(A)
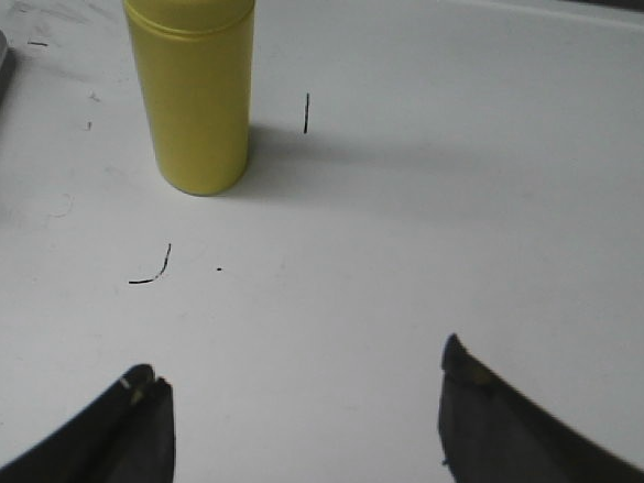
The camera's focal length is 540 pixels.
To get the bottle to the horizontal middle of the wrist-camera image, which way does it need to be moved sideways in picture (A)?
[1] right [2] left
[1] right
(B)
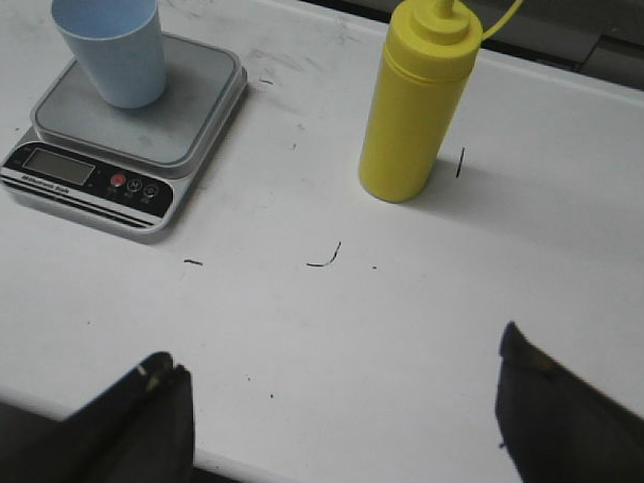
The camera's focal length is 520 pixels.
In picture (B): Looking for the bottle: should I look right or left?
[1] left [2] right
[2] right
